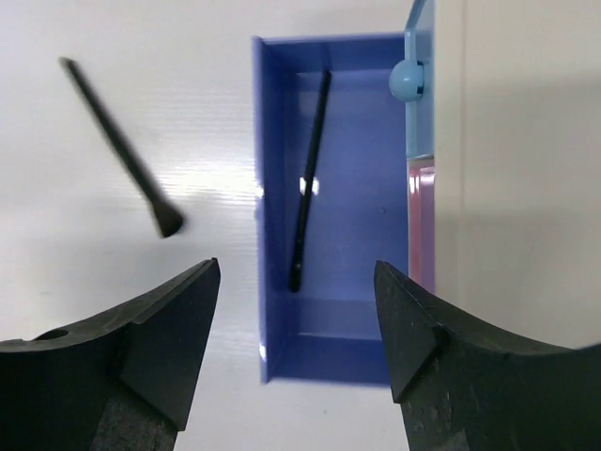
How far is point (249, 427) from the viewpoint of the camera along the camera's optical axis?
0.339 meters

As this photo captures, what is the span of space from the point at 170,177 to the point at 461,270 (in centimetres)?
25.6

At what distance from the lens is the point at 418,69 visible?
167 mm

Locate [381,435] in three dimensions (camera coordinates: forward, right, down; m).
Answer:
(0.325, 0.065, 0.189)

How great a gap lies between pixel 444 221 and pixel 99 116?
30.1cm

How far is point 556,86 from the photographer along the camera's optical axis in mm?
132

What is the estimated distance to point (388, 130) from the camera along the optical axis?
0.942 feet

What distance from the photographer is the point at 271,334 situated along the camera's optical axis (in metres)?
0.259

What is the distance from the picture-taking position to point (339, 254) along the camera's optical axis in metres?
0.305

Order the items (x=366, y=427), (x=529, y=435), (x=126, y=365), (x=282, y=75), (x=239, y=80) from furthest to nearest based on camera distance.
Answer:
(x=366, y=427)
(x=239, y=80)
(x=282, y=75)
(x=126, y=365)
(x=529, y=435)

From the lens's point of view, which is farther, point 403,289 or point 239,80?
point 239,80

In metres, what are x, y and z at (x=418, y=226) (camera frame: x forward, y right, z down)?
(0.189, 0.056, 0.002)

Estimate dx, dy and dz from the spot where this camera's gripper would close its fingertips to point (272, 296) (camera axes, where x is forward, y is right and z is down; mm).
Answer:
(112, -20, 33)

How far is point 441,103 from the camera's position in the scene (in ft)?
0.447

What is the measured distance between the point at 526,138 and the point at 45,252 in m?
0.391

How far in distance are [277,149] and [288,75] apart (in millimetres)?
65

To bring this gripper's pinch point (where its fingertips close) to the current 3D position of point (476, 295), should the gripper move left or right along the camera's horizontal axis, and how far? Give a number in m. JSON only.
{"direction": "right", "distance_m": 0.072}

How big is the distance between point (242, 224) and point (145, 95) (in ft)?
0.449

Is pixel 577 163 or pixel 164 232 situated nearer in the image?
pixel 577 163

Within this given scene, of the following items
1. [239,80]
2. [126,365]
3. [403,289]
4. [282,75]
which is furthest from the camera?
[239,80]

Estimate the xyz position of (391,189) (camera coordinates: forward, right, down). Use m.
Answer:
(0.292, 0.065, -0.027)

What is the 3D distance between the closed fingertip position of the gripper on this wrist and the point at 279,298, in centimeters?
14.0

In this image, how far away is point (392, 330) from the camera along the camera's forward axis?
11.8cm

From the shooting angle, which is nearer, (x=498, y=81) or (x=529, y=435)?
(x=529, y=435)

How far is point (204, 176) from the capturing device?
313mm

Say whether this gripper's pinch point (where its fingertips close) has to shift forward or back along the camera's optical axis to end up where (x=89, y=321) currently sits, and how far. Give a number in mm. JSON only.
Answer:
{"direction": "back", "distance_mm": 64}

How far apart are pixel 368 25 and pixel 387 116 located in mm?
71
